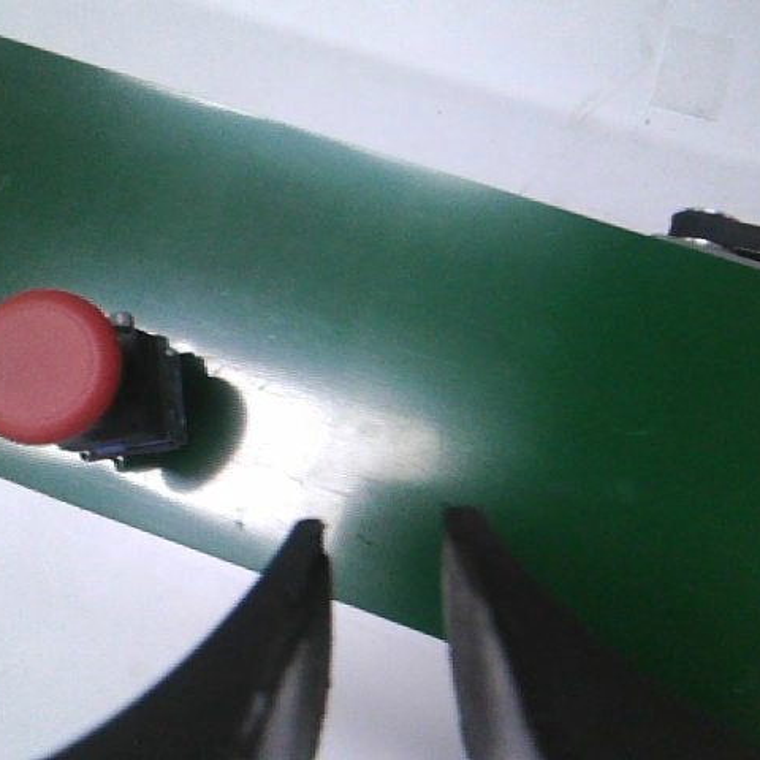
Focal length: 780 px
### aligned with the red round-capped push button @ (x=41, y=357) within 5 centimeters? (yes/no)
no

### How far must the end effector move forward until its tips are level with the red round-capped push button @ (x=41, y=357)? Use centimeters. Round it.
7 centimeters

